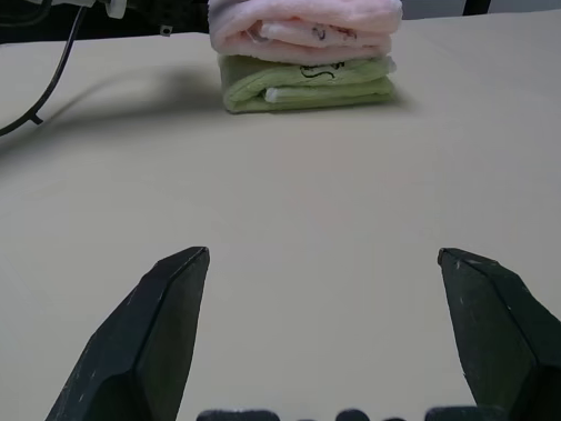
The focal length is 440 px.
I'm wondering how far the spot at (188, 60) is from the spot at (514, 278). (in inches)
About 20.7in.
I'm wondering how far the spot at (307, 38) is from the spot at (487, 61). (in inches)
About 12.9in.
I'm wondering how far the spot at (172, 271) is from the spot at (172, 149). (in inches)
About 11.1in.
